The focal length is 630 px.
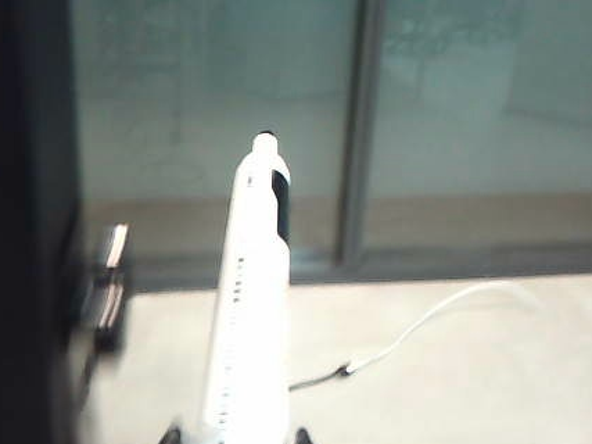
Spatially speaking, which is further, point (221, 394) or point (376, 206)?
point (376, 206)

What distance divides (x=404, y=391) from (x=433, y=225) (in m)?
0.524

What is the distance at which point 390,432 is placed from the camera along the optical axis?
55.69 inches

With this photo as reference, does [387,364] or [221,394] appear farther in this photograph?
[387,364]

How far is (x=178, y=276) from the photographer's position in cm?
178.2

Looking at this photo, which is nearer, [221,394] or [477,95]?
[221,394]

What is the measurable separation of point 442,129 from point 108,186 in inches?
35.44

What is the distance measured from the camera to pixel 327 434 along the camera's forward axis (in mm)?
1396

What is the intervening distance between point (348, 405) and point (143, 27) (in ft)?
3.286

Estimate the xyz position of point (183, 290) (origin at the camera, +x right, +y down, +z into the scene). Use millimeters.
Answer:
(-321, 195, 1810)

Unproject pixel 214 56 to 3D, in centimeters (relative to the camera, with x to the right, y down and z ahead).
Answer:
(-19.9, -40.3, 151.8)

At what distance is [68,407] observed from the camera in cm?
11.7

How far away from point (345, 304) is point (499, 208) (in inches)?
21.00

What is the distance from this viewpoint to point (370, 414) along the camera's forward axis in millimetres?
1461

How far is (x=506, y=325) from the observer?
1.816 metres

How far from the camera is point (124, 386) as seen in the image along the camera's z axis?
1.459 meters

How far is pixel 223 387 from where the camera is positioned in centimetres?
10.6

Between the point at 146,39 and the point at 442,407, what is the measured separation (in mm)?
1109

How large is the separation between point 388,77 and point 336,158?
25.7 cm

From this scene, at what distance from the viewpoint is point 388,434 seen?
1405mm

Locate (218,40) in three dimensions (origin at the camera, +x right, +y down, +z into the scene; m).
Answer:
(-0.187, -0.436, 1.503)
